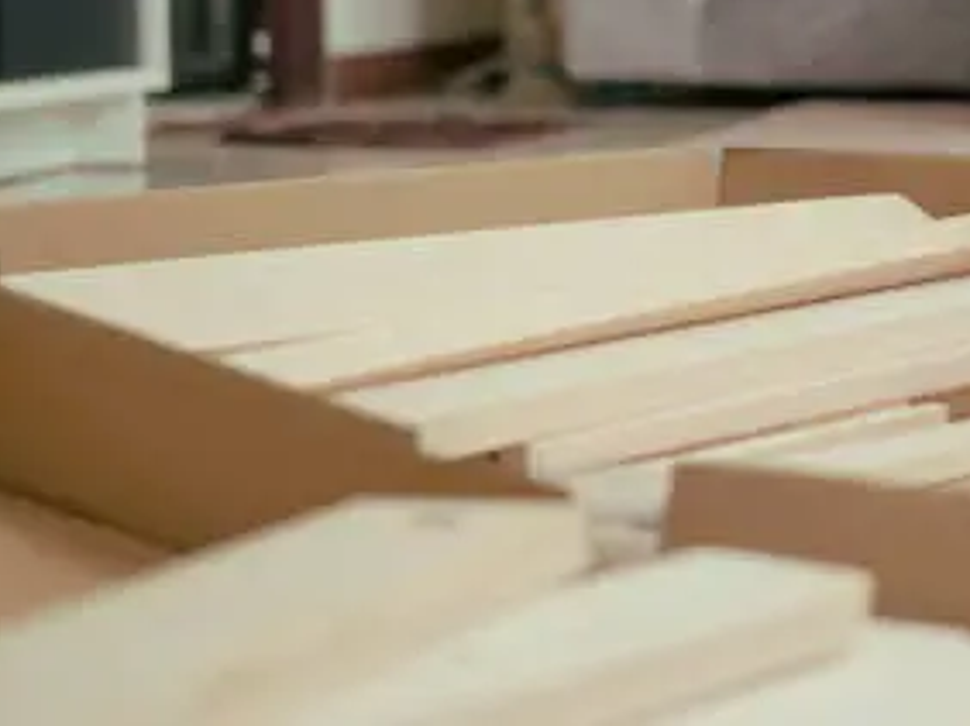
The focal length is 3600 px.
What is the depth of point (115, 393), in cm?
181.3
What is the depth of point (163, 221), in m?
2.111
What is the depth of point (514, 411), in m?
1.901
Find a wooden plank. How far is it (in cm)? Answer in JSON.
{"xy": [424, 273], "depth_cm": 204.7}
